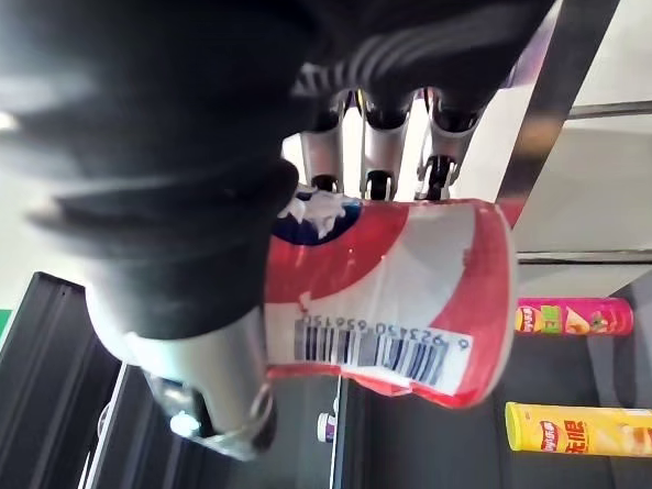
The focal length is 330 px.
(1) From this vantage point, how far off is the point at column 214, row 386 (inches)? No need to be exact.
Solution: That's 3 inches.
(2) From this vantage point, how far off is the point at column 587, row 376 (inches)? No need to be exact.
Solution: That's 26 inches.
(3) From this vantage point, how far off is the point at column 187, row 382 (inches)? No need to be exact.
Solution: That's 3 inches.
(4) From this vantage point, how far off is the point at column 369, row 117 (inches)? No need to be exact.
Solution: That's 5 inches.
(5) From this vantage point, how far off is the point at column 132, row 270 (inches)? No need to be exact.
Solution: That's 2 inches.
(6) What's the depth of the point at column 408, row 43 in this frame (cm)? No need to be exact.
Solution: About 6 centimetres.
